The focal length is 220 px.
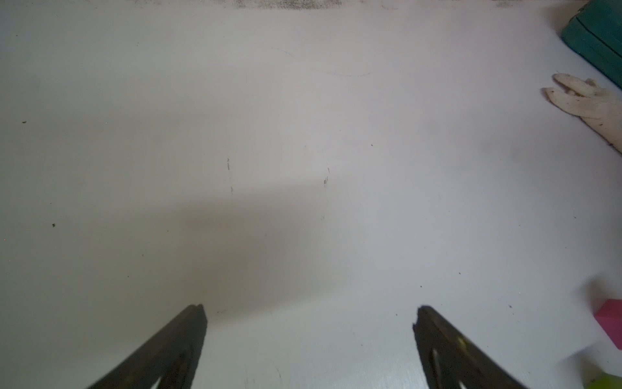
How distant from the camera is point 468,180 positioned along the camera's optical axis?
24.8cm

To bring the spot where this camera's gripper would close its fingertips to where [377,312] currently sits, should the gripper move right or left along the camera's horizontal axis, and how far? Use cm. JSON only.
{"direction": "right", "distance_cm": 5.8}

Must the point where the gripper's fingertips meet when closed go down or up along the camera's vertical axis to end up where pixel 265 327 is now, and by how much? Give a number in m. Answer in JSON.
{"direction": "down", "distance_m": 0.048}

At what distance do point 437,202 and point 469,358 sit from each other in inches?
7.58

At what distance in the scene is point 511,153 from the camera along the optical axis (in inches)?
10.69

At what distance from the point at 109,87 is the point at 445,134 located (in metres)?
0.376

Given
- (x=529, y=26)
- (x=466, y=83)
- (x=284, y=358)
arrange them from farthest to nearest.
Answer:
(x=529, y=26)
(x=466, y=83)
(x=284, y=358)

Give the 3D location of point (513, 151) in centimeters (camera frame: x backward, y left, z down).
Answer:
(-27.4, -25.8, -5.0)

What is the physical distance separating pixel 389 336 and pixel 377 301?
2.6cm

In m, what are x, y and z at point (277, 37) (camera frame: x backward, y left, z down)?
(-0.281, 0.042, -0.189)

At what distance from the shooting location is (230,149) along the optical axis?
8.57 inches

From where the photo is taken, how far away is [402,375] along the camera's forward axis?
17.3 centimetres

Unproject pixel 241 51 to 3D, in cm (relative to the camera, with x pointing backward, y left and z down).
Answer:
(-26.4, 8.3, -16.2)

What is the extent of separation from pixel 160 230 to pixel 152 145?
0.080 m

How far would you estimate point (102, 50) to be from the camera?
0.236 metres

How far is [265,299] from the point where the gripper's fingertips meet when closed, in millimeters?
95

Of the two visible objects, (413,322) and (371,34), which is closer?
(413,322)

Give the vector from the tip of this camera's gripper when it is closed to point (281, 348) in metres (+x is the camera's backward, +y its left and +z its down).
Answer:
(-0.072, 0.022, 0.061)

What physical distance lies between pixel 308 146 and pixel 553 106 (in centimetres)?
37.3

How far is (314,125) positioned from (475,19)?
36.1 cm

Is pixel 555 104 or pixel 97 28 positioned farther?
pixel 555 104

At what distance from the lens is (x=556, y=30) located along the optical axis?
38.9 centimetres

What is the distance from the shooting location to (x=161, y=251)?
178 mm

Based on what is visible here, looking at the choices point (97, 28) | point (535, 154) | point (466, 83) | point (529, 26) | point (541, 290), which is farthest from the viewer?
point (529, 26)

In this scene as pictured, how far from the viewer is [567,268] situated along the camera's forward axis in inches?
8.99

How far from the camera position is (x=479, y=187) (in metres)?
0.246

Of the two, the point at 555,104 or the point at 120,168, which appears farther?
the point at 555,104
